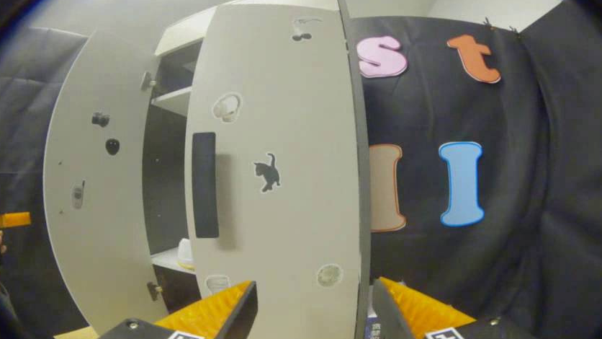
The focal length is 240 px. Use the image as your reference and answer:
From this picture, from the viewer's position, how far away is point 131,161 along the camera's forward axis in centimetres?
42.8

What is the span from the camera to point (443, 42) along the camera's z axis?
0.660 meters

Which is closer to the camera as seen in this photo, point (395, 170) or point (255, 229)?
point (255, 229)

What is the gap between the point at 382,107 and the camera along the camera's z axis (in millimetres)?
739

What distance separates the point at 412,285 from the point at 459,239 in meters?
0.257

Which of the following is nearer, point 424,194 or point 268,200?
point 268,200

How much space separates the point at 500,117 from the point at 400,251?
666mm

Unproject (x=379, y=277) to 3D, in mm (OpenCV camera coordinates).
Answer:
(276, 431, 704)

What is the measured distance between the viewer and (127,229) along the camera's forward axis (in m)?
0.392

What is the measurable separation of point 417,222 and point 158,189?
2.607ft

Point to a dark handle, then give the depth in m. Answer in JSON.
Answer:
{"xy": [205, 184], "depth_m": 0.307}

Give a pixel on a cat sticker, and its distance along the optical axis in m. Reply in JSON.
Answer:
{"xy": [266, 172], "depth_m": 0.346}

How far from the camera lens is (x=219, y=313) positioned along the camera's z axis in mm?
93

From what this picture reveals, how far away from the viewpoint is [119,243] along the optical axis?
357 millimetres

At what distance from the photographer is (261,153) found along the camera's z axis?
0.347m

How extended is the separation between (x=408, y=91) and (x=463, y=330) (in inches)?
32.49

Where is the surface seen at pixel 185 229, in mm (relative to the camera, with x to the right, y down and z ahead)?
(-358, 199, 625)

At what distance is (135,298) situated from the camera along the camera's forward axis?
34.6cm

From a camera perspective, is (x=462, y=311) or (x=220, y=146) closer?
(x=220, y=146)
